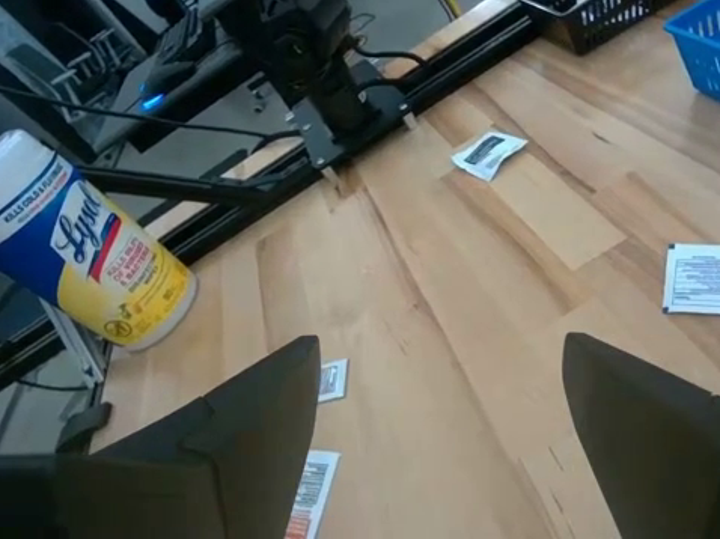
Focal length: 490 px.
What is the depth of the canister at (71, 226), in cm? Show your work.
Physical size ≈ 10.5 cm
Edges: (32, 290), (96, 188)
Size in the image = √((96 - 32)² + (290 - 188)²) = 120 px
Depth = focal length × physical size / size in the image = 490 × 10.5 / 120 = 42.9 cm
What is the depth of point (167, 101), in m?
0.915
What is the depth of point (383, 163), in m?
0.519
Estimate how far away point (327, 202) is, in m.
0.520
